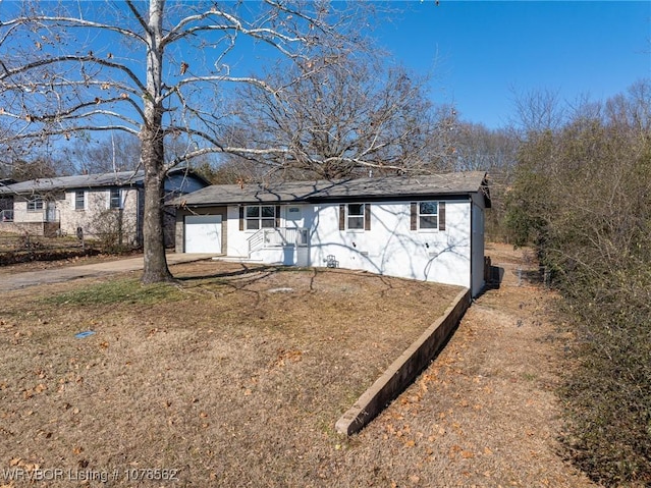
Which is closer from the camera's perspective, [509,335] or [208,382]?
[208,382]

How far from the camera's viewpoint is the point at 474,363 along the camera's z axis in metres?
7.48

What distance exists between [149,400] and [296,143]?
302 inches

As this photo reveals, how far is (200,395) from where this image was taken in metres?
4.81

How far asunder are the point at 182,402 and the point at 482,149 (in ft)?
112

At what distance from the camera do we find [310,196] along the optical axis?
52.5 feet

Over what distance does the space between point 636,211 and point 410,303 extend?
499 centimetres

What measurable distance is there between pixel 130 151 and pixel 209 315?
36503mm

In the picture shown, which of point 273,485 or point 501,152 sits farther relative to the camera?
point 501,152

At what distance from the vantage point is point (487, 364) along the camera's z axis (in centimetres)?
744

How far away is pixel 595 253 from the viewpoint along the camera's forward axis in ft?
25.1

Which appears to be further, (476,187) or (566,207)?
(476,187)

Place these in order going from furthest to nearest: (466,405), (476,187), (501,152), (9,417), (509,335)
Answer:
1. (501,152)
2. (476,187)
3. (509,335)
4. (466,405)
5. (9,417)

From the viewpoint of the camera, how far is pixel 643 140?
30.4ft

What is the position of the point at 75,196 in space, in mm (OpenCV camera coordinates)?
(-14964, -2872, 24339)

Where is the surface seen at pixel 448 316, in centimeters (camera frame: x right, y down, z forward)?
(281, 165, 928)

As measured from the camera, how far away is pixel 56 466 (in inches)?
137

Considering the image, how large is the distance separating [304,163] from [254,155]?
1869 mm

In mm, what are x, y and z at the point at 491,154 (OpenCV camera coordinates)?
(13648, -7372, 33424)

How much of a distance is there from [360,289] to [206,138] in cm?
558

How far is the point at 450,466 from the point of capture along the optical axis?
402cm

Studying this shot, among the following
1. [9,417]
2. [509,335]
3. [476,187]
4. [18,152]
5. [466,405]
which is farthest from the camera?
[476,187]

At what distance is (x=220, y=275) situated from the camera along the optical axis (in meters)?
12.3
